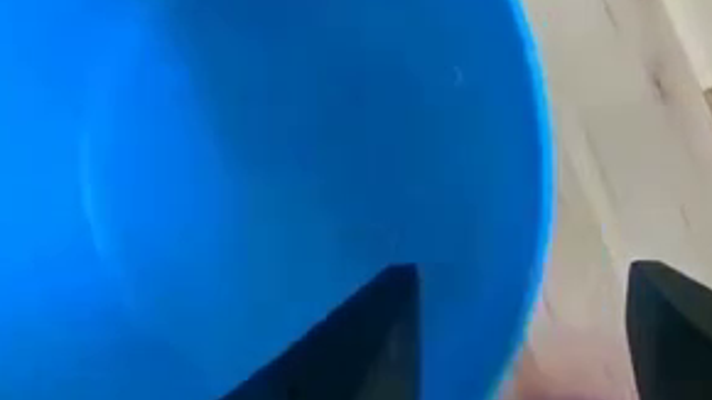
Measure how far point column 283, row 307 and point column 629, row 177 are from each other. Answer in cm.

about 13.1 centimetres

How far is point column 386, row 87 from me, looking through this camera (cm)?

about 14.1 centimetres

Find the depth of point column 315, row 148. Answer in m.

about 0.150 metres

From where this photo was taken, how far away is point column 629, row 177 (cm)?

about 23.6 centimetres

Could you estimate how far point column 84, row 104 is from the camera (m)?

about 0.165 metres

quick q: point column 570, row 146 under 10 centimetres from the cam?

no

